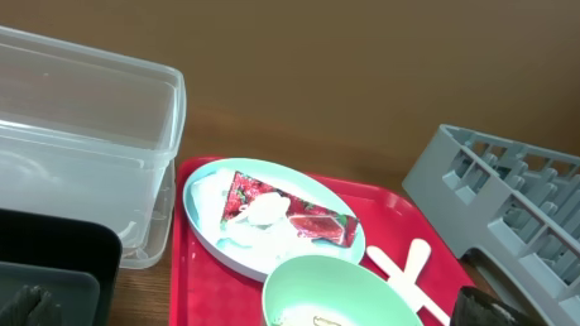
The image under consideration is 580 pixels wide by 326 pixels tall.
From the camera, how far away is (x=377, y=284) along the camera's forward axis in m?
0.322

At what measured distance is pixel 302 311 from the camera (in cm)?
31.4

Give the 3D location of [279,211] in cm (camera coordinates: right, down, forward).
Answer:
(-1.0, 4.5, 37.8)

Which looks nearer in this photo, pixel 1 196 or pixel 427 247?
pixel 1 196

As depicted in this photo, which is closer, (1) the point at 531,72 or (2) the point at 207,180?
(2) the point at 207,180

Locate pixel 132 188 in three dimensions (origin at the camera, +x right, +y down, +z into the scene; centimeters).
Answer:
(-11.1, 1.8, 27.9)

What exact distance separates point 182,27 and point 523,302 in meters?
0.510

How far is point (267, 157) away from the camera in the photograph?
1.779 feet

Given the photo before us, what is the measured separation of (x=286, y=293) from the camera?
0.310m

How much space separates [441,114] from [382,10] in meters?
0.216

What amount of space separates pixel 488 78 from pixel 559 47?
0.397 ft

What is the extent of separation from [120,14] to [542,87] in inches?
27.03

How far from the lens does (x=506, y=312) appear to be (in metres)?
0.080

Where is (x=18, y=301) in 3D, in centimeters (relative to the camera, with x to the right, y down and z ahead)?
(-5.4, 2.8, 7.7)

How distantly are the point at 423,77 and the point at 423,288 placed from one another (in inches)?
14.71

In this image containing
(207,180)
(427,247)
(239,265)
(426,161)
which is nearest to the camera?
(239,265)

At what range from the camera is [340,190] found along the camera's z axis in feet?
1.699

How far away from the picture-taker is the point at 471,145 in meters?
0.604

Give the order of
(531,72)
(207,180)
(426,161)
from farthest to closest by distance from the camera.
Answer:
(531,72) → (426,161) → (207,180)

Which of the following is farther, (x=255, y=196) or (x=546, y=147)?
(x=546, y=147)

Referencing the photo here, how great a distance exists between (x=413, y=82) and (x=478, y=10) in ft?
0.441

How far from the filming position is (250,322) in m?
0.304

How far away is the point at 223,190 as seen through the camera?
397 millimetres
